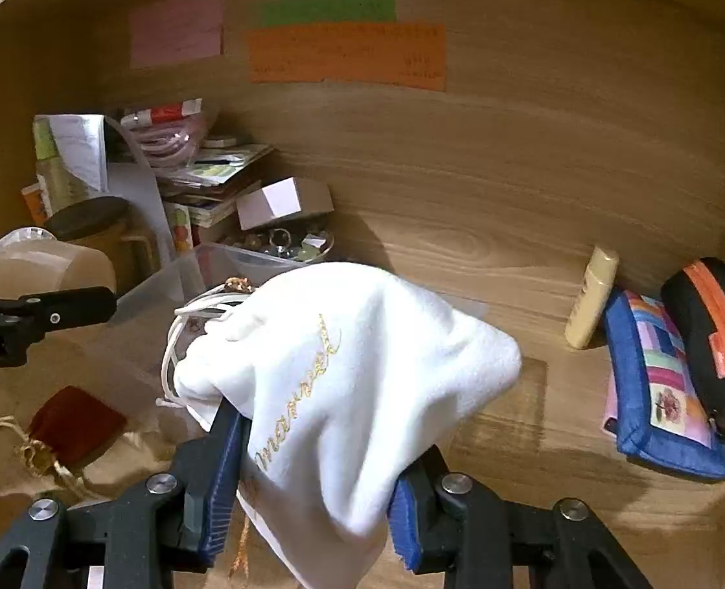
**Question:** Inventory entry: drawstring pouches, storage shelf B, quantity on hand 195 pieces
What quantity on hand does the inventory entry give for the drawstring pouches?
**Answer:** The entry gives a quantity on hand of 195 pieces.

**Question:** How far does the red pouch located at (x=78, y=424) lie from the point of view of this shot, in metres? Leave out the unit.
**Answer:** 0.233

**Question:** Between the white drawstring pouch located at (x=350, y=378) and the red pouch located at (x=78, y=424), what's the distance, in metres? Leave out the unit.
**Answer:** 0.261

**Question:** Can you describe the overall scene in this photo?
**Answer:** A wood-grain shelf or desk area holds a clear plastic bin, a pile of papers and small items, and some pouches and bottles. Colored paper notes are stuck on the back panel. A dark gripper with blue pads is in the foreground, with a white fabric pouch between its jaws.

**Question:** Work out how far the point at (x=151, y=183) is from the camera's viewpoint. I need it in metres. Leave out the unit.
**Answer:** 0.315

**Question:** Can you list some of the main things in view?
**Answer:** Drawstring pouches, plastic bin, small box, bottles, zip cases, paper notes

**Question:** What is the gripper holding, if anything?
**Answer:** The gripper is holding a white drawstring pouch with gold lettering.

